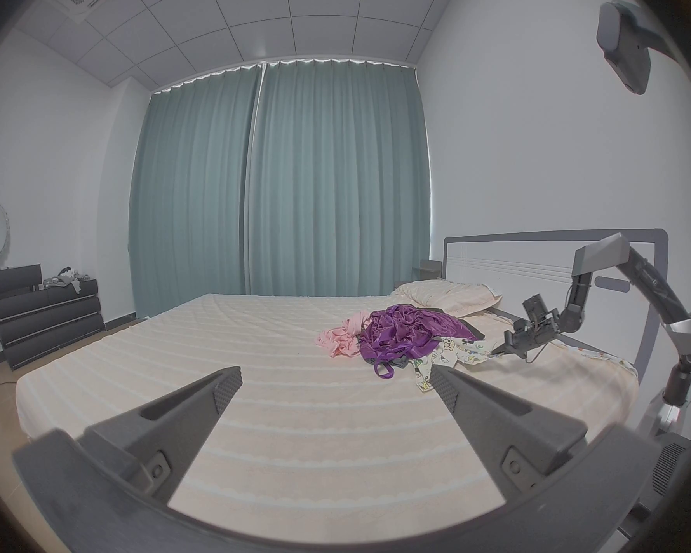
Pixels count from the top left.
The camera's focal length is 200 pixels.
The camera sees pixel (x=182, y=197) at a depth of 1.6 m.
The camera sees pixel (x=226, y=185) at a depth of 1.6 m.
The camera sees pixel (x=232, y=129) at a depth of 1.5 m.
The camera sees pixel (x=280, y=278) at a depth of 1.8 m.
The camera sees pixel (x=350, y=124) at a depth of 1.6 m.
The camera sees pixel (x=278, y=383) at a depth of 0.5 m.
The depth of pixel (x=285, y=90) is 1.5 m.
